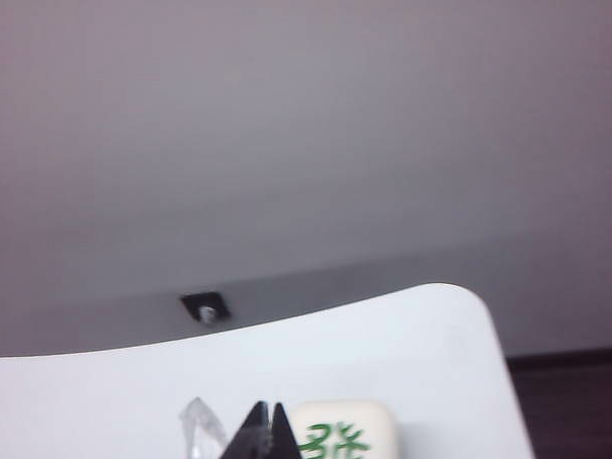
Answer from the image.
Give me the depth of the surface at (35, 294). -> Around 0.991 metres.
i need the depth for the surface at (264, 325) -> Approximately 0.505 metres.
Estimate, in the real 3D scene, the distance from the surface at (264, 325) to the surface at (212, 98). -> My estimate is 0.342 metres.
